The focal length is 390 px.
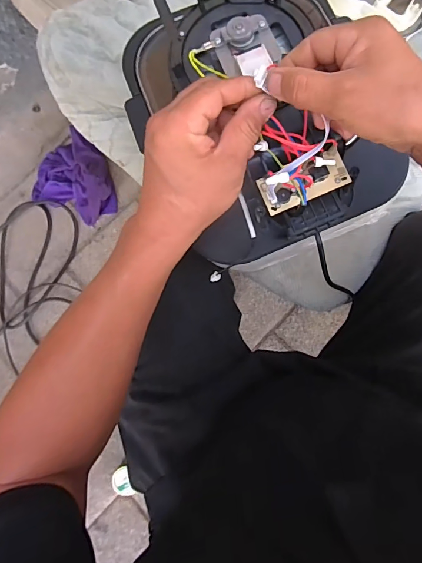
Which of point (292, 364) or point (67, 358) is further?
point (292, 364)

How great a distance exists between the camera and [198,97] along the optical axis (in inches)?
10.65

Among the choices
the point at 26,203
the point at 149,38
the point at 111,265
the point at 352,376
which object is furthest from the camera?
the point at 26,203

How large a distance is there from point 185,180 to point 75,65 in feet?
1.42

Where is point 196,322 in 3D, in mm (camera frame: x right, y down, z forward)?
(-12, 45, 529)

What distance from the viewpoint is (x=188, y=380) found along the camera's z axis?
0.52m

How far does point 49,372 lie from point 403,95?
1.088ft

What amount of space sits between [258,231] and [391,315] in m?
0.22

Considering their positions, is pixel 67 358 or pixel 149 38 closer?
pixel 67 358

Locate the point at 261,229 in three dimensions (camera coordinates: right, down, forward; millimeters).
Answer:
(59, -60, 423)

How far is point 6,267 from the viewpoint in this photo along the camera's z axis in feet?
3.67

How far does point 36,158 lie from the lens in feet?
3.58

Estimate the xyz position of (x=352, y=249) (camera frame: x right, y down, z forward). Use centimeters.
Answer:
(20.5, -4.8, 52.7)

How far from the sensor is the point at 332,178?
36.2 cm

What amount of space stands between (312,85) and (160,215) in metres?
0.15

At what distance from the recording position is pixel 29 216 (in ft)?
3.61

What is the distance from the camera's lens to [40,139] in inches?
42.62

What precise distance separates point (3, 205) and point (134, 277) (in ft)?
3.17

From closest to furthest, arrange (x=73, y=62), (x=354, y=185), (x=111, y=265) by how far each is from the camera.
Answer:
(x=111, y=265)
(x=354, y=185)
(x=73, y=62)

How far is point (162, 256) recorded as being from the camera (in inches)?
12.42

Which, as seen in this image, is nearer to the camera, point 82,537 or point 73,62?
point 82,537

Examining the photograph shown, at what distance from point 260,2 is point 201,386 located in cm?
45.7

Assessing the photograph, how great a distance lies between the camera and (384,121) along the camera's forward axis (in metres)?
0.23
